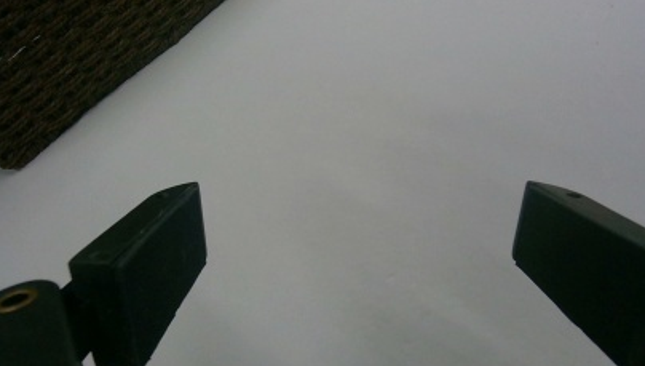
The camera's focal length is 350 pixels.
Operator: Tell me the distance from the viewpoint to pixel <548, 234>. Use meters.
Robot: 0.084 meters.
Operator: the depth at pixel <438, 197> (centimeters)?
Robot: 19.5 centimeters.
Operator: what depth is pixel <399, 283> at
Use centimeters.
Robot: 17.6 centimeters.
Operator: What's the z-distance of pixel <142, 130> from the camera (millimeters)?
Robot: 290 millimeters.
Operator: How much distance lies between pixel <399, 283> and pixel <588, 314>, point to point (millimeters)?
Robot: 106 millimeters.
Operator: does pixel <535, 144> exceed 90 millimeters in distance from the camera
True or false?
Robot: True.
